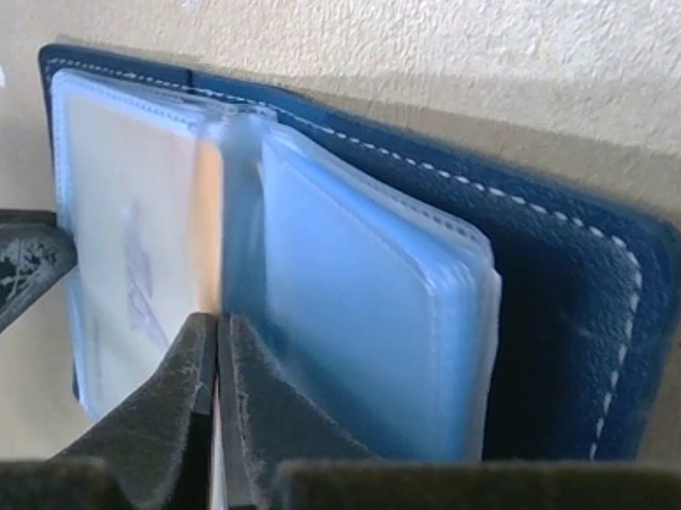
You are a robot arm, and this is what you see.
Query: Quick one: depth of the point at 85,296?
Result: 18.5 centimeters.
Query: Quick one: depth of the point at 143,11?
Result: 15.5 centimeters.
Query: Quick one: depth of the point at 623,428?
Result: 10.3 centimeters.
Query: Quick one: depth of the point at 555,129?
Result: 10.6 centimeters.
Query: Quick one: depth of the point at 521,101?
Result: 10.8 centimeters.
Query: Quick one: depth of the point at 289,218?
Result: 12.8 centimeters.
